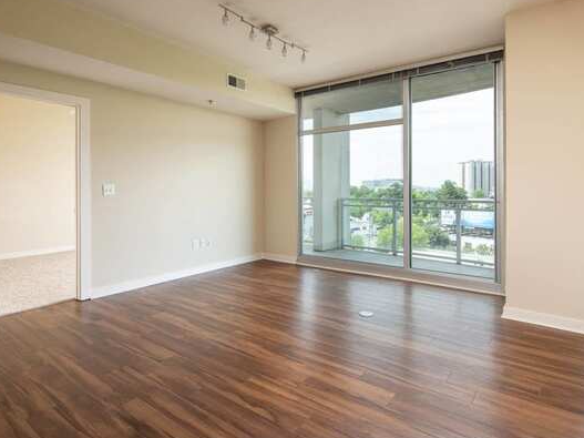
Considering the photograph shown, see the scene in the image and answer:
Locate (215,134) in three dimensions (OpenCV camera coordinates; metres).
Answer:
(-1.16, -1.29, 5.58)

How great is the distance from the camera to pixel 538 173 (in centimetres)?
310

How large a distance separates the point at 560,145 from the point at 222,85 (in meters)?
3.71

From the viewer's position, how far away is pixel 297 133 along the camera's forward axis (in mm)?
5915

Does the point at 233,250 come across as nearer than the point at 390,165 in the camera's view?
No

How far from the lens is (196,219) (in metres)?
5.39

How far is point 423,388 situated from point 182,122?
445 cm

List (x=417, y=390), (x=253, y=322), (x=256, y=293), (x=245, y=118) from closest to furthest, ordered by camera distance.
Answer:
(x=417, y=390)
(x=253, y=322)
(x=256, y=293)
(x=245, y=118)

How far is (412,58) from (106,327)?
4430 millimetres

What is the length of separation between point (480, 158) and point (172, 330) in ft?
12.6

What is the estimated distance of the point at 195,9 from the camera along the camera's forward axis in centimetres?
327

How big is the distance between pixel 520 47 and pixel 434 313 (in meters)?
2.59

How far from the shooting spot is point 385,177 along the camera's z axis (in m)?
5.10

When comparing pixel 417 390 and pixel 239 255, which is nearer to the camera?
pixel 417 390

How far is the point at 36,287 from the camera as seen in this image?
469 centimetres

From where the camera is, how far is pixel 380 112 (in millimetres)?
5031

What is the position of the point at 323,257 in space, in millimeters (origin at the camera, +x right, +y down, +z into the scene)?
(509, 624, 5776)

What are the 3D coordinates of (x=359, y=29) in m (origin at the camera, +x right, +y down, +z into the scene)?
(0.69, -1.93, 3.60)

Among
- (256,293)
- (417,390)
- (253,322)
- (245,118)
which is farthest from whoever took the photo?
(245,118)

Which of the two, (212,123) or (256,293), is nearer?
(256,293)

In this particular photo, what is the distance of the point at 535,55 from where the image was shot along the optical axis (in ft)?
10.0

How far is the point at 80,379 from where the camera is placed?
2367 mm

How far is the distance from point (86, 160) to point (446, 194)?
14.1 feet
